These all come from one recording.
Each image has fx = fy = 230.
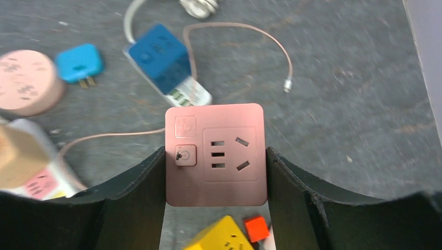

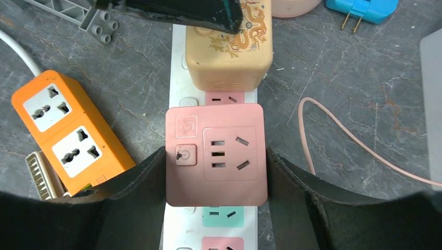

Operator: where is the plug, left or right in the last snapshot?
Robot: right
